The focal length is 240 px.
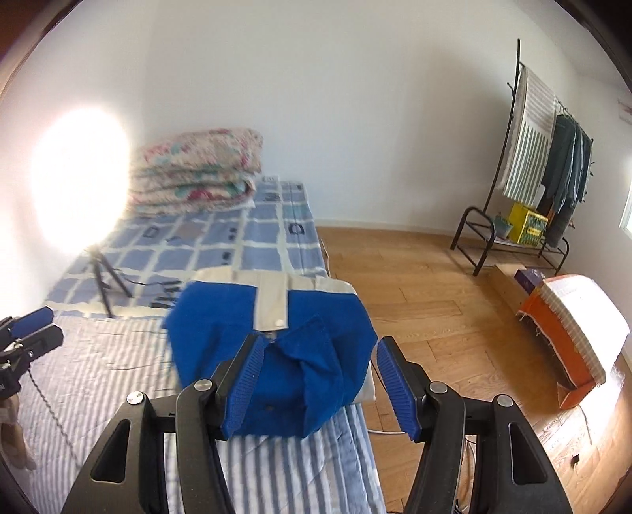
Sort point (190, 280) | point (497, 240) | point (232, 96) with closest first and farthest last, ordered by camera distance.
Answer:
point (190, 280) → point (232, 96) → point (497, 240)

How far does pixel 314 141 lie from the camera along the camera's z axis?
130.7 cm

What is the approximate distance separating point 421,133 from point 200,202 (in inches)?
54.02

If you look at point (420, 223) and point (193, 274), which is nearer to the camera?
point (193, 274)

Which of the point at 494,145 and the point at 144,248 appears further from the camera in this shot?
the point at 494,145

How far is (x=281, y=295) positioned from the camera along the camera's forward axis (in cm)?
43.5

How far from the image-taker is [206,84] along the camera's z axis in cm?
98.2

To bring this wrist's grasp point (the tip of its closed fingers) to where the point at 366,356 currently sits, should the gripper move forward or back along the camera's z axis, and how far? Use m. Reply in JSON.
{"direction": "forward", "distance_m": 0.218}

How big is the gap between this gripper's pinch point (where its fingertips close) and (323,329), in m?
0.250

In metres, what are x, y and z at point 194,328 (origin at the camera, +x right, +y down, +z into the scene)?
(-0.180, 0.084, 0.340)

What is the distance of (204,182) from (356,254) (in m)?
0.892

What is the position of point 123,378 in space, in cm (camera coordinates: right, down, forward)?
(-37.8, 20.9, 34.9)

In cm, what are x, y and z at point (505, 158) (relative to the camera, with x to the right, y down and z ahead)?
(126.0, -74.9, 110.0)

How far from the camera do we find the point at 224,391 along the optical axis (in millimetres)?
72

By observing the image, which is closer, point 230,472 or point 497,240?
point 230,472

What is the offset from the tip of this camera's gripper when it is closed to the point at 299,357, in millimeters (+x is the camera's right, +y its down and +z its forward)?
(-19, 83, 207)

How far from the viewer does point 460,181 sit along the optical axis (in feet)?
4.914

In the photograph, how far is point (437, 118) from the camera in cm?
121.9

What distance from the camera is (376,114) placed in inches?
48.20

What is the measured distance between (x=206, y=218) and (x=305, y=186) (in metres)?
0.758

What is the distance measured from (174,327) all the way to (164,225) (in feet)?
2.272

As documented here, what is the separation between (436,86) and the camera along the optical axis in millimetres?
1073

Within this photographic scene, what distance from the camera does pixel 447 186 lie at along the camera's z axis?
5.014 feet

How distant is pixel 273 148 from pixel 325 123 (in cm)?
34.4

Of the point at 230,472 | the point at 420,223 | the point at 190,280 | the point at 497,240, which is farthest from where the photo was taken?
the point at 420,223

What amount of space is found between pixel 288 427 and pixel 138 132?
1627mm

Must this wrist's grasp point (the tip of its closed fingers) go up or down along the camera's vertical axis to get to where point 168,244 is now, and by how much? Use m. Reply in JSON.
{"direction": "up", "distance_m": 0.134}
